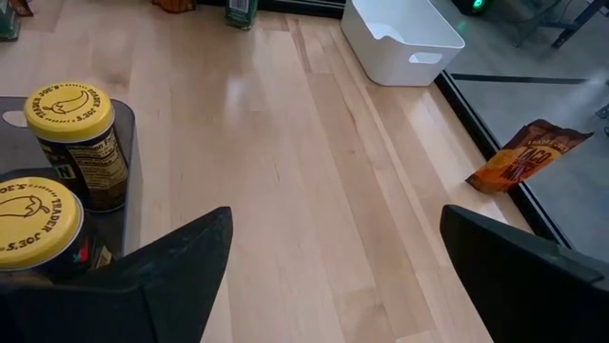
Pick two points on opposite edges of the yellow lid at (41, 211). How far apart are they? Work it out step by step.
True size ≈ 4.6 cm
Opposite edges: (41, 178), (41, 263)
Apparent size = 263 − 178 = 85 px
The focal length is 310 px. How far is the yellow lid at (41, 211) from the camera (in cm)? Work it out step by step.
Distance = focal length × true size / apparent size = 310 × 4.6 / 85 = 16.8 cm
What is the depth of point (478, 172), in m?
0.401
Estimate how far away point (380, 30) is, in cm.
60.0
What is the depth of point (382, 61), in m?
0.466
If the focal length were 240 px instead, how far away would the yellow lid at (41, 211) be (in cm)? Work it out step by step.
Distance = focal length × true size / apparent size = 240 × 4.6 / 85 = 13.0 cm
